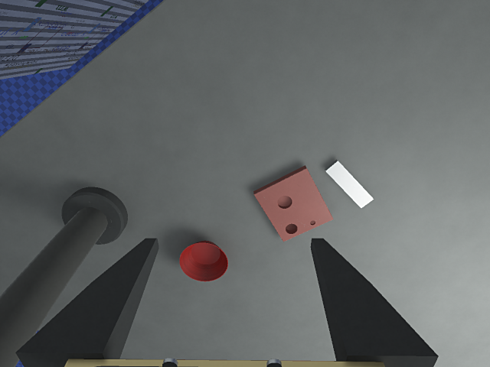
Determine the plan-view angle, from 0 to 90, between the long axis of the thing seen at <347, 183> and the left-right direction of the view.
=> 45 deg
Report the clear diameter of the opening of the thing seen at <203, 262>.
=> 73 millimetres
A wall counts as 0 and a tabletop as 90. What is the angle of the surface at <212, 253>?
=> 90 deg
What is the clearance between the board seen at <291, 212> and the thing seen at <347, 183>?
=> 21 millimetres
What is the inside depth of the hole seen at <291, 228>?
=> 10 millimetres
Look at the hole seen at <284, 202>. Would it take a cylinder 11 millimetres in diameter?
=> Yes
